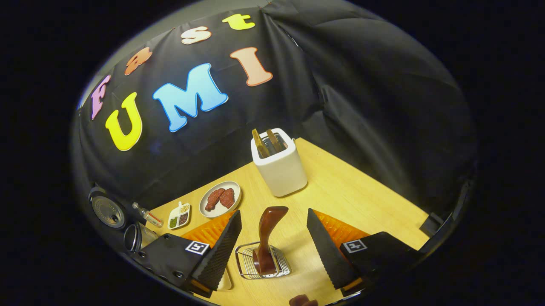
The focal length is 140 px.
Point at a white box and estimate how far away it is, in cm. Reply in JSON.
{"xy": [279, 163], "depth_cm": 33.7}
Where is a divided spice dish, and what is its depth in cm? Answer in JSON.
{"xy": [179, 215], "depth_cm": 46.4}
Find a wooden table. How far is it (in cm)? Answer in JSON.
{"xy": [361, 199], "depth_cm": 28.1}
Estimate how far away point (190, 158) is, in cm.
66.3
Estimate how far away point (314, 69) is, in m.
0.69
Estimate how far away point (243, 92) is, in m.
0.66
